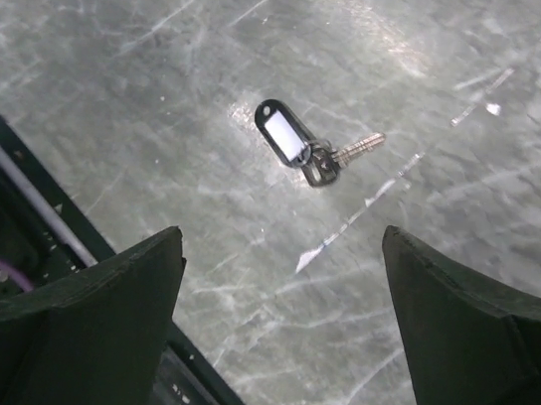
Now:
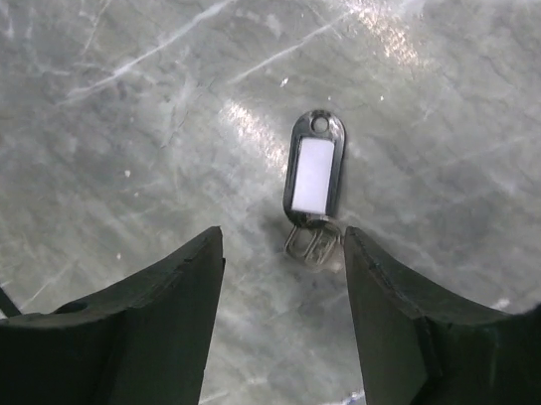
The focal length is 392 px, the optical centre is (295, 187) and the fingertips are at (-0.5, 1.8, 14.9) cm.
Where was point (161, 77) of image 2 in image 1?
[184, 28]
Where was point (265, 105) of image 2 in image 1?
[253, 38]
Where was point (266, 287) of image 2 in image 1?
[260, 167]
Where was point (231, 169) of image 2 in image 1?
[232, 85]
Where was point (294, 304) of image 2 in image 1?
[280, 177]
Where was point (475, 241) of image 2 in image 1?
[396, 112]
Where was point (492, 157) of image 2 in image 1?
[401, 53]
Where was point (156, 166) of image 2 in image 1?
[182, 90]
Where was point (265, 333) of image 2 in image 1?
[261, 202]
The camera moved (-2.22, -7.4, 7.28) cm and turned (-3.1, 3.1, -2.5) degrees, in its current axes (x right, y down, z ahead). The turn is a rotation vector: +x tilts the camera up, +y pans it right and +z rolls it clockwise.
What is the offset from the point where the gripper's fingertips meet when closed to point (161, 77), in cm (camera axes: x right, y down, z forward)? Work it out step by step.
Same point in image 1: (184, 28)
Lens distortion: small
With the camera's turn undone = (184, 28) rotated by (3.1, -3.1, 2.5) degrees = (166, -6)
Shift in y = -6 - 77 = -83 px
Pixels from centre = -6 - 187 = -193 px
Depth = (focal length × move down - pixels from centre × move ahead) / shift = (392 × (-7.4) - (-193) × 7.28) / (-83) = (-2900.8 - (-1405.04)) / (-83) = -1495.76 / (-83) = 18.0 cm
Right of the camera = (x - centre x) × depth / focal length = (161 - 295) × 18.0 / 392 = -6.2 cm
Down from the camera = (y - centre y) × depth / focal length = (77 - 187) × 18.0 / 392 = -5.1 cm
From the fingertips = (right, down, depth) - fingertips = (-6.2, -5.1, 18.0) - (-0.5, 1.8, 14.9) = (-5.7, -6.9, 3.1) cm
Would the fingertips close on that exact spot? no
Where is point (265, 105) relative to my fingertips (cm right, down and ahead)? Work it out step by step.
Same point in image 1: (253, 38)
Lens distortion: small
With the camera's turn undone = (253, 38) rotated by (3.1, -3.1, 2.5) degrees = (237, 10)
Shift in y = 10 - 105 = -95 px
Pixels from centre = 10 - 187 = -177 px
Depth = (focal length × move down - pixels from centre × move ahead) / shift = (392 × (-7.4) - (-177) × 7.28) / (-95) = (-2900.8 - (-1288.56)) / (-95) = -1612.24 / (-95) = 17.0 cm
Right of the camera = (x - centre x) × depth / focal length = (265 - 295) × 17.0 / 392 = -1.3 cm
Down from the camera = (y - centre y) × depth / focal length = (105 - 187) × 17.0 / 392 = -3.6 cm
From the fingertips = (right, down, depth) - fingertips = (-1.3, -3.6, 17.0) - (-0.5, 1.8, 14.9) = (-0.8, -5.4, 2.1) cm
Would the fingertips close on that exact spot? no
